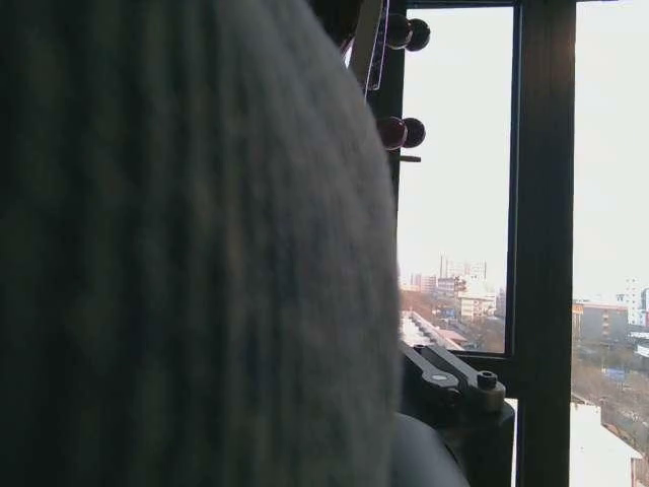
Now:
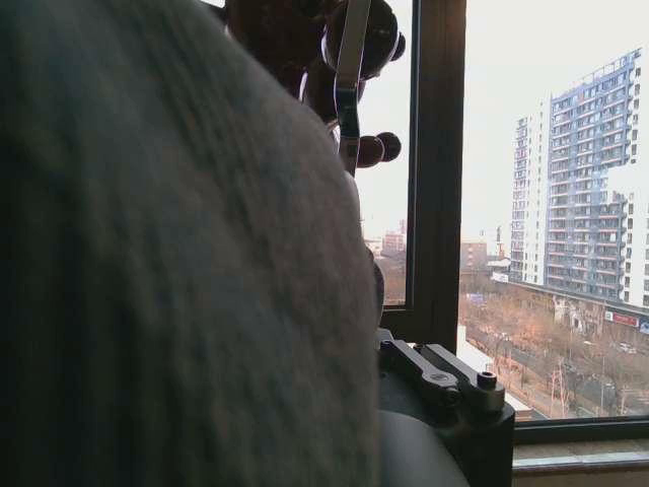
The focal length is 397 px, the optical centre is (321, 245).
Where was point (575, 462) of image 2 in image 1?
out of view
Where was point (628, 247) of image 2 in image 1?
out of view
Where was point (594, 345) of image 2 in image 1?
out of view
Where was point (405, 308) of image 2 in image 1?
[504, 357]
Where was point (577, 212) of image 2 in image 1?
out of view
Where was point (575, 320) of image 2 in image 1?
out of view
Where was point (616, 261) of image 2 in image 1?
out of view
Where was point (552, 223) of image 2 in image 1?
out of view
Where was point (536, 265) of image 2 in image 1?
out of view
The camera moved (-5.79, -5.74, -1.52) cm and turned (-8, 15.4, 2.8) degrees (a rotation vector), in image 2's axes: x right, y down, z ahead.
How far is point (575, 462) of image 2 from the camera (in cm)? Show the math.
Match in image 1: out of view, so can't triangulate
Depth: about 114.0 cm
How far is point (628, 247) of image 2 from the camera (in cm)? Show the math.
Match in image 1: out of view, so can't triangulate
Depth: about 130.6 cm
